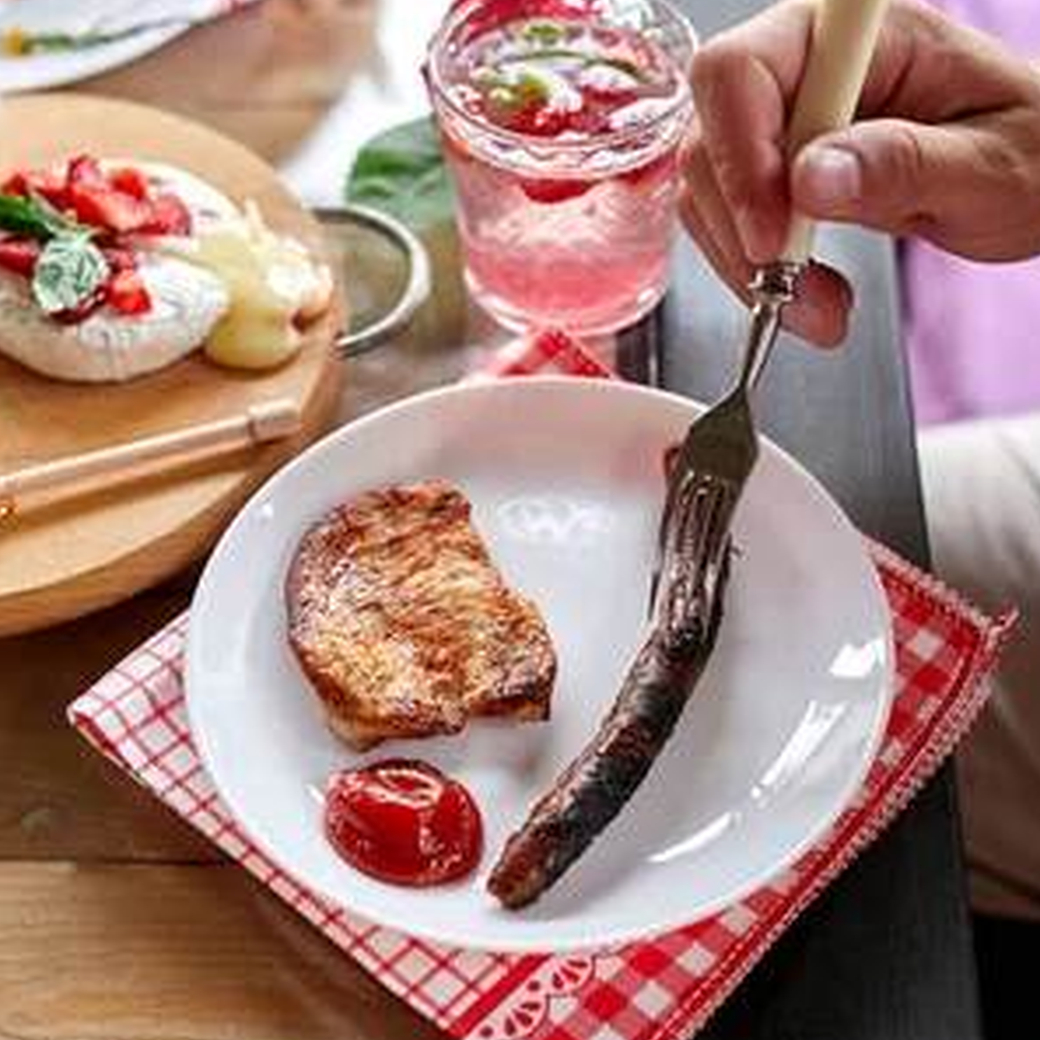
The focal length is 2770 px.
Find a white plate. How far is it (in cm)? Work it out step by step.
Pixel: (593, 611)
Opposite edges: (194, 639), (887, 688)
Size in pixels = √((887 − 194)² + (688 − 639)²) = 695 px
Actual size ≈ 25.9 cm
Depth = focal length × actual size ÷ size in pixels = 2770 × 25.9 ÷ 695 = 103.2 cm
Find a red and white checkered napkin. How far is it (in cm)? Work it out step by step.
Pixel: (625, 985)
Opposite edges: (120, 768), (947, 754)
Size in pixels = √((947 − 120)² + (768 − 754)²) = 827 px
Actual size ≈ 29.0 cm
Depth = focal length × actual size ÷ size in pixels = 2770 × 29.0 ÷ 827 = 97.1 cm
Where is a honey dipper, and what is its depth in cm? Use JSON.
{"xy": [5, 488], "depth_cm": 109.1}
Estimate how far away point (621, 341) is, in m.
1.187
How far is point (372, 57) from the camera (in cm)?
130.0
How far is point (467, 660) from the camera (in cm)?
101.9
